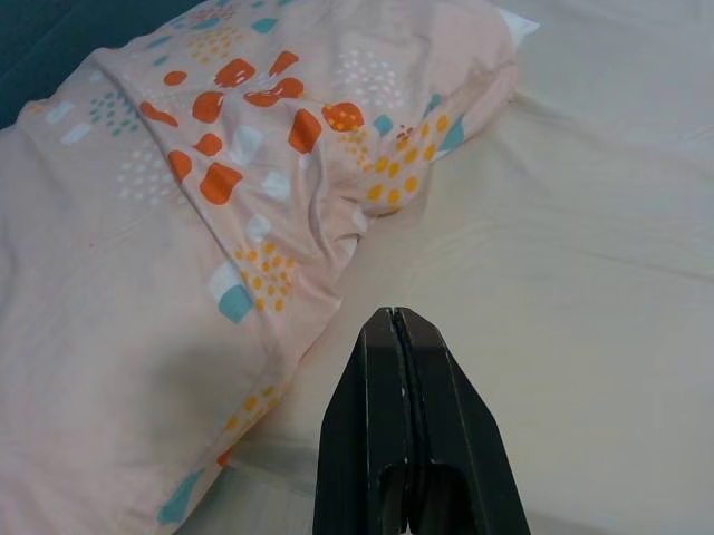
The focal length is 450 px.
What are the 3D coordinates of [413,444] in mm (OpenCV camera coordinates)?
(9, 29, 71)

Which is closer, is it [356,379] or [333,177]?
[356,379]

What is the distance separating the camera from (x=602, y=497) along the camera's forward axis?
278 mm

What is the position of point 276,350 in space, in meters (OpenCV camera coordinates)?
(-0.054, 0.061, 0.313)

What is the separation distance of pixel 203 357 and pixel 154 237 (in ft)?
0.285

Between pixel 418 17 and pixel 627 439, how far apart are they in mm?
375

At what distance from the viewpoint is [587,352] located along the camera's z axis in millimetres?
327

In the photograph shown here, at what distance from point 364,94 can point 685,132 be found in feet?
1.030

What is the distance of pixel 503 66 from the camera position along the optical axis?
44.2 centimetres

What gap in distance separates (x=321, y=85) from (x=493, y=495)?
33.6cm

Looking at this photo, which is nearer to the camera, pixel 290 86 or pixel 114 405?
pixel 114 405

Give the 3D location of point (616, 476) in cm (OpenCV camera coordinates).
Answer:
(16.5, 13.4, 28.3)

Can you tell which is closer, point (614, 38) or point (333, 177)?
point (333, 177)

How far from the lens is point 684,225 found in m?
0.371

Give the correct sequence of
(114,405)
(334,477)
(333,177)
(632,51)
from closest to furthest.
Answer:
1. (334,477)
2. (114,405)
3. (333,177)
4. (632,51)

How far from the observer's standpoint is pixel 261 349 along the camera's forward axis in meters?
0.307

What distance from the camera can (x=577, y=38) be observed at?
514 millimetres

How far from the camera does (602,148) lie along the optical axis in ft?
1.392

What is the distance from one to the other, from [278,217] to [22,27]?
359mm

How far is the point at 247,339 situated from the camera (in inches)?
11.90

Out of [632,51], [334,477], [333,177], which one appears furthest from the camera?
[632,51]

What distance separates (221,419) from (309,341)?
8.2 centimetres

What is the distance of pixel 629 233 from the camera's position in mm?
374
